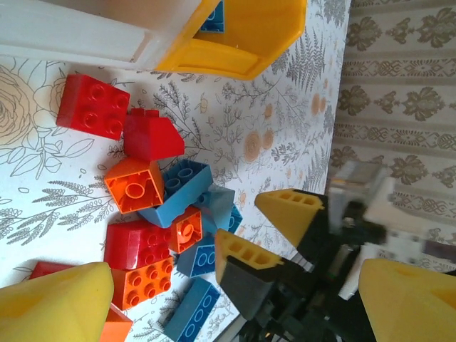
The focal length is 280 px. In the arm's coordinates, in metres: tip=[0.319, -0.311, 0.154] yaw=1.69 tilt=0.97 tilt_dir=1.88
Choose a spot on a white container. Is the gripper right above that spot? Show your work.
White container: at (121, 33)
Going straight down, the gripper lands at: (52, 193)
Error right in the picture ~ 0.031 m
Error up in the picture ~ 0.088 m
Picture right, in the arm's axes = (cos(yaw), sin(yaw)) = (cos(1.69), sin(1.69)) = (-0.119, 0.993)
Picture up, in the arm's axes = (-sin(yaw), cos(yaw)) = (-0.993, -0.119)
Move = error right * picture right + error up * picture up = 0.031 * (-0.119, 0.993) + 0.088 * (-0.993, -0.119) = (-0.091, 0.020) m
New position = tip + move = (0.319, -0.311) + (-0.091, 0.020) = (0.228, -0.291) m
Length of the move = sqrt((-0.091)**2 + 0.020**2) = 0.093 m
Lined up (within 0.02 m)? 0.093 >= 0.02, so no
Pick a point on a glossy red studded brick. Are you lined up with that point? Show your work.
Glossy red studded brick: at (94, 107)
Going straight down, the gripper lands at: (52, 193)
Error right in the picture ~ 0.023 m
Error up in the picture ~ 0.051 m
Picture right, in the arm's axes = (cos(yaw), sin(yaw)) = (cos(1.69), sin(1.69)) = (-0.119, 0.993)
Picture up, in the arm's axes = (-sin(yaw), cos(yaw)) = (-0.993, -0.119)
Move = error right * picture right + error up * picture up = 0.023 * (-0.119, 0.993) + 0.051 * (-0.993, -0.119) = (-0.053, 0.017) m
New position = tip + move = (0.319, -0.311) + (-0.053, 0.017) = (0.266, -0.294) m
Length of the move = sqrt((-0.053)**2 + 0.017**2) = 0.056 m
Lined up (within 0.02 m)? 0.056 >= 0.02, so no
